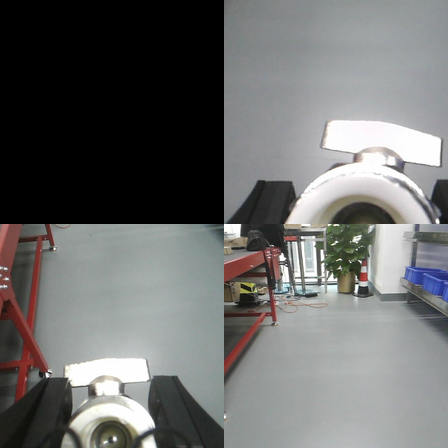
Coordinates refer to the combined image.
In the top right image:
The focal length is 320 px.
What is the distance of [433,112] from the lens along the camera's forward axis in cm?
142.7

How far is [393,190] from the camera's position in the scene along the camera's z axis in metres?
0.10

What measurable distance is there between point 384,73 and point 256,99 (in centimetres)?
61.4

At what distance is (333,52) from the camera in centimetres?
165.1

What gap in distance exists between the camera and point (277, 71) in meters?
1.60

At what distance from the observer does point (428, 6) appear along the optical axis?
5.972ft

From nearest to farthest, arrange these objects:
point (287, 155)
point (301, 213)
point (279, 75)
point (301, 213) < point (287, 155) < point (279, 75)

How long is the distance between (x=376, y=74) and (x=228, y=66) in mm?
745

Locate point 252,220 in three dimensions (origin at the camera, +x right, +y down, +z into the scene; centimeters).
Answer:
(-2.4, 3.2, 9.6)

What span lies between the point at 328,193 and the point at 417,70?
1521mm

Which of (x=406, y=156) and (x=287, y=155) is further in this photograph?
(x=287, y=155)

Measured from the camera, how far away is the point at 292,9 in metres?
1.87

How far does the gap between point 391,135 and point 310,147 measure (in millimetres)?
1177

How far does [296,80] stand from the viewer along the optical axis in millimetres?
1565

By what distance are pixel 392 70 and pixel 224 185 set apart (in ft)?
2.96

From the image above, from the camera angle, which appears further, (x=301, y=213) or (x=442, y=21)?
(x=442, y=21)

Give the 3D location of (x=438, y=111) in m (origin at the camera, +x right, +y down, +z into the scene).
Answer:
(0.463, -0.003, 1.425)

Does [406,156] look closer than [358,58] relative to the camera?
Yes

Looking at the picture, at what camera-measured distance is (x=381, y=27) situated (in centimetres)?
173.6

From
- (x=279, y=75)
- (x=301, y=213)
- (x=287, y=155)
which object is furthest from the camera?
(x=279, y=75)

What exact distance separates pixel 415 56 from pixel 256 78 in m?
0.79

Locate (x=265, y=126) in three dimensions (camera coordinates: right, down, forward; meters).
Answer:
(-0.302, 0.063, 1.431)

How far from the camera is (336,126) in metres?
0.20
